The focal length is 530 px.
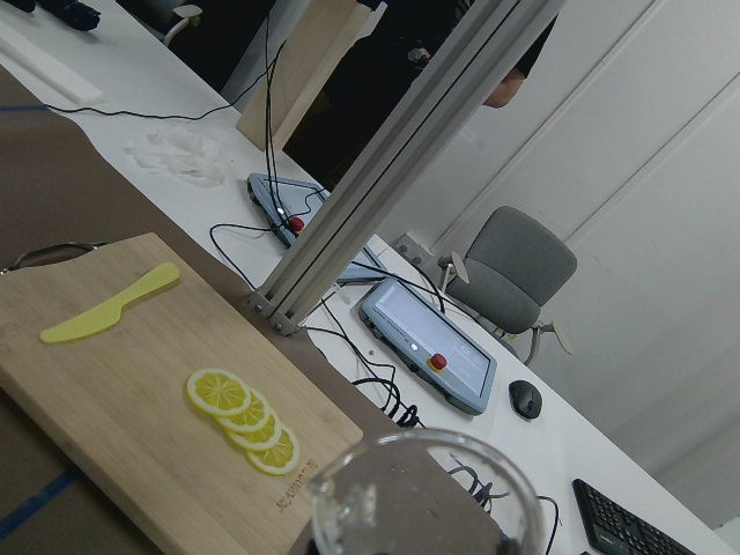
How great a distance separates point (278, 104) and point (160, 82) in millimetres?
263

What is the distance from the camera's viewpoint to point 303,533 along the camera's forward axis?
46.0 centimetres

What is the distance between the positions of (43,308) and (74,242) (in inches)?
4.37

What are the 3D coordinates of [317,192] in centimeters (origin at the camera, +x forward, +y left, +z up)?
(121.0, 12.2, 18.8)

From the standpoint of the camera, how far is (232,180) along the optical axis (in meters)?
1.073

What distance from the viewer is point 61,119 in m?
0.670

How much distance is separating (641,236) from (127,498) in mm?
2334

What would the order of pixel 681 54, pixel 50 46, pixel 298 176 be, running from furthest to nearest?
pixel 681 54 → pixel 298 176 → pixel 50 46

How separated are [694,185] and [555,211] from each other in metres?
0.537

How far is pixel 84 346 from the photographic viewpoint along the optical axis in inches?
17.45

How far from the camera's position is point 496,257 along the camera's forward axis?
82.21 inches

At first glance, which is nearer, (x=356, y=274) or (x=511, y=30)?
(x=511, y=30)

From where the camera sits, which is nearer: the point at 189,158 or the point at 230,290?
the point at 230,290

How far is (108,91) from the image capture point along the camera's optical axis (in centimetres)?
102.3

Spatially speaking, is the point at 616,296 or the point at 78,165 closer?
the point at 78,165

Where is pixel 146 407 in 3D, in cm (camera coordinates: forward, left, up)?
(43.8, 18.4, -10.8)

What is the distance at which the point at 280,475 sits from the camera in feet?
1.543

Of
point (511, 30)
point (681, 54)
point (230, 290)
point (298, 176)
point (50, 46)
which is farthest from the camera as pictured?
point (681, 54)

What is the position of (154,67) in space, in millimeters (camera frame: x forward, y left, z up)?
(1235, 502, 482)

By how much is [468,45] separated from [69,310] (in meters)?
0.420

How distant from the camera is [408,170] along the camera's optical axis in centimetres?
52.9

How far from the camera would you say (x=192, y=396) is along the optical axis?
1.537 ft

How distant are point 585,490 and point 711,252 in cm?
164.1
